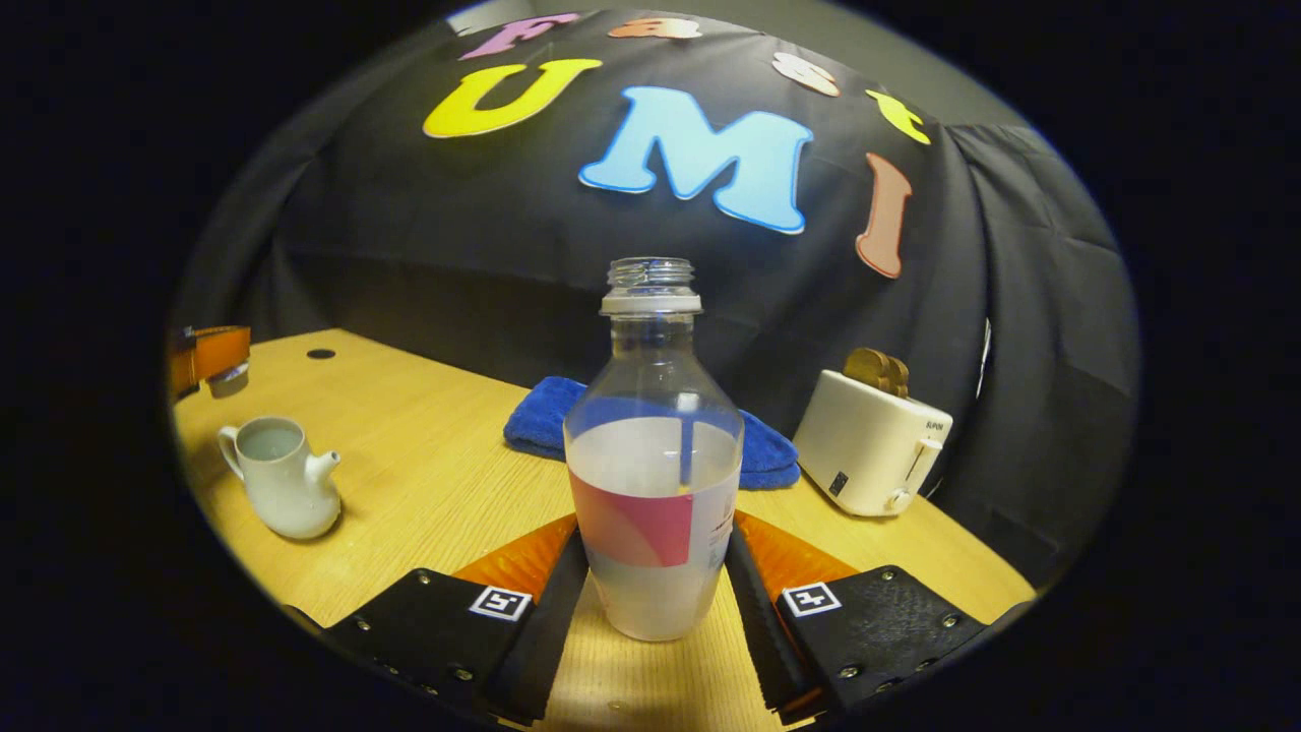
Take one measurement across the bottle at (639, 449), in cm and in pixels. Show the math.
True span ≈ 5.4 cm
Endpoints: (566, 449), (743, 449)
Apparent span = 743 - 566 = 177 px
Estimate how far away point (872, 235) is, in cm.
46.4
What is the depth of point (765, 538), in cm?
10.5
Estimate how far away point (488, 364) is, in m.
0.458
